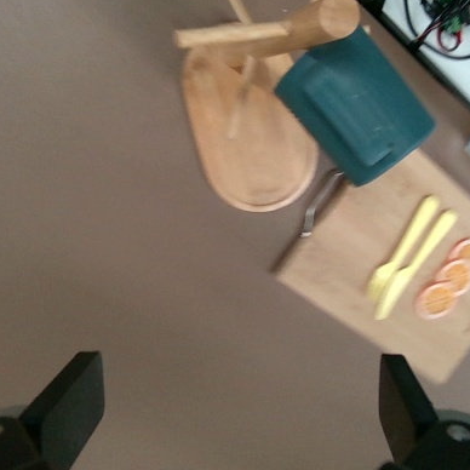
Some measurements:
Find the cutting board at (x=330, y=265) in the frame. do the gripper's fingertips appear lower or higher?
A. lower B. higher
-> A
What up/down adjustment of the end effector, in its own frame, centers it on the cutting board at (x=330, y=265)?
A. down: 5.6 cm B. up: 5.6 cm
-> A
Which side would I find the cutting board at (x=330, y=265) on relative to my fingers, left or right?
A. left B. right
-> B
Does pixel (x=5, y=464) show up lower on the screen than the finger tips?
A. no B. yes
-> B
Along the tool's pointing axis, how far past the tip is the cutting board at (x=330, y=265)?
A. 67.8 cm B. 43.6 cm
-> B
